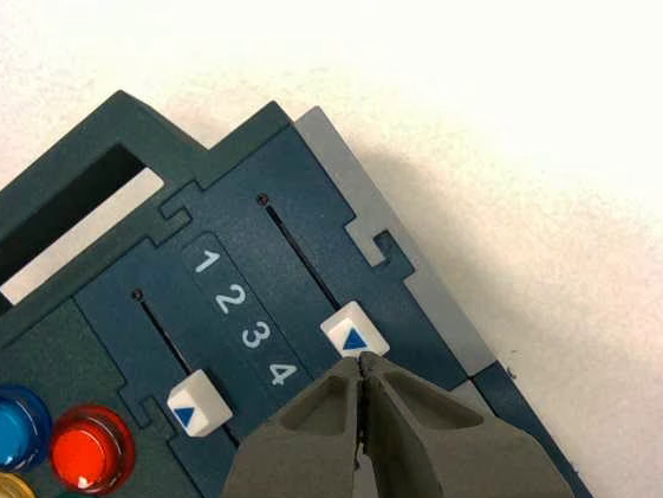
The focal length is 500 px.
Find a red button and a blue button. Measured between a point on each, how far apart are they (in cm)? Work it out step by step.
Red button: pixel (91, 437), depth ≈ 17.3 cm
Blue button: pixel (11, 420), depth ≈ 17.8 cm
Difference across the image ≈ 3.2 cm
Depth difference = 17.8 - 17.3 = 0.5 cm
Distance = √(difference across the image² + depth difference²) = √(3.2² + 0.5²) = 3.2 cm
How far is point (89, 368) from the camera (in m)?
0.18
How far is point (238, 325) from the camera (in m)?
0.17
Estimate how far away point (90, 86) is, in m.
0.27
